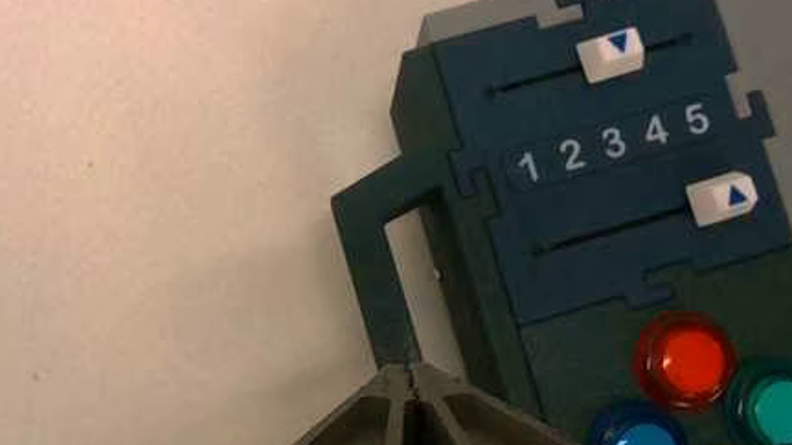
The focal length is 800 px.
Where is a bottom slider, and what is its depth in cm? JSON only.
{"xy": [724, 199], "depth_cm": 25.1}
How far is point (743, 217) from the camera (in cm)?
26.6
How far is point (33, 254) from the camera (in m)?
0.35
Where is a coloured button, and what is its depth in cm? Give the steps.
Position in the image: (690, 363)
Edge pixels: (634, 361), (735, 361)
Apparent size = 735 − 634 = 101 px
Physical size ≈ 3.2 cm
Distance = focal length × physical size ÷ apparent size = 800 × 3.2 ÷ 101 = 25.3 cm
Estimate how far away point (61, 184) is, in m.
0.35
